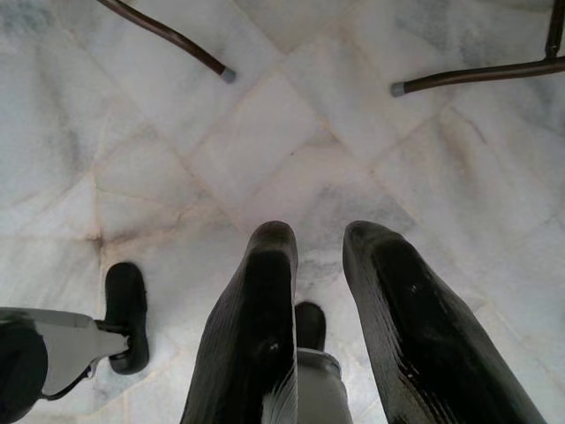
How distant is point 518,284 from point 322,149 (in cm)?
43.5

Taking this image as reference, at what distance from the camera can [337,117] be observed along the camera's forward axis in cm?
69.9

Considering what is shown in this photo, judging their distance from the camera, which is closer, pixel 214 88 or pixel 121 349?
pixel 121 349

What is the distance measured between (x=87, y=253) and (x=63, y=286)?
0.250ft

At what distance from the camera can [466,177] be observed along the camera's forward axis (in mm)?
672

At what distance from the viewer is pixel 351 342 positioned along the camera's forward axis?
0.64 m

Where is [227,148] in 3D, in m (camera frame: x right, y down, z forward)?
(-0.108, -0.123, 0.700)

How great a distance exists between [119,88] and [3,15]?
32.1 cm

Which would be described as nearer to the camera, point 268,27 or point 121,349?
point 121,349

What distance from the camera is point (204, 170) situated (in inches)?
27.40

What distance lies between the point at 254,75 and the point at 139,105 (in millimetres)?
241

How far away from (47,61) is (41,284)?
46.5 centimetres

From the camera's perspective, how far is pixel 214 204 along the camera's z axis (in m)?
0.69

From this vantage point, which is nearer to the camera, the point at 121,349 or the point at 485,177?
the point at 121,349

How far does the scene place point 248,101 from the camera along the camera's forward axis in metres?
0.71

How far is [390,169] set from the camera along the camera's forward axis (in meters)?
0.68

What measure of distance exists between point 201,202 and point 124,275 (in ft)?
0.63

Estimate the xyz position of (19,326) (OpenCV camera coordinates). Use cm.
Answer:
(-25.2, 11.0, 34.2)

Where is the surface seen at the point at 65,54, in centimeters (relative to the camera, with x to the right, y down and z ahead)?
(-45.8, -33.4, 74.7)

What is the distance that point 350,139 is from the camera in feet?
2.27

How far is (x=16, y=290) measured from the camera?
0.68m
